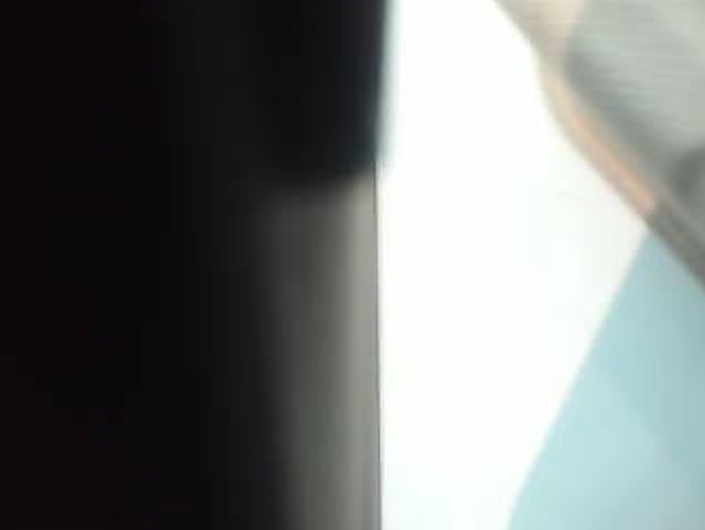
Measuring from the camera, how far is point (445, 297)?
219 mm

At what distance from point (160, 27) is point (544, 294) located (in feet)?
0.306

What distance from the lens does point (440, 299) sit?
8.66 inches

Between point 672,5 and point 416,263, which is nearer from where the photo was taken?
point 672,5

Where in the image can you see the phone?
(100, 274)

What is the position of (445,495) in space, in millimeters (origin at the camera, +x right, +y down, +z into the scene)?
(19, 48, 209)

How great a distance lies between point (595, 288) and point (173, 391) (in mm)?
88

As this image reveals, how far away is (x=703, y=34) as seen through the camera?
18.2cm

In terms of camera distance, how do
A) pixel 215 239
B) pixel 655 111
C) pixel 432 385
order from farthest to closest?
pixel 432 385 > pixel 655 111 > pixel 215 239

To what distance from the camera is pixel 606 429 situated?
184 mm

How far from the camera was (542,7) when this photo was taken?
0.213 meters

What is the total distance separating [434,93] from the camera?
0.233 meters

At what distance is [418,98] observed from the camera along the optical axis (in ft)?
0.775

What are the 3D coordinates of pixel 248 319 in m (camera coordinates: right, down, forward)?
(-0.015, 0.008, 0.148)

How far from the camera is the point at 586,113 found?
0.657 ft

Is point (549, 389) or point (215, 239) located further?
point (549, 389)

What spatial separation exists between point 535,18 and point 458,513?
4.17 inches

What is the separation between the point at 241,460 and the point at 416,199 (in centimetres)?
10.2
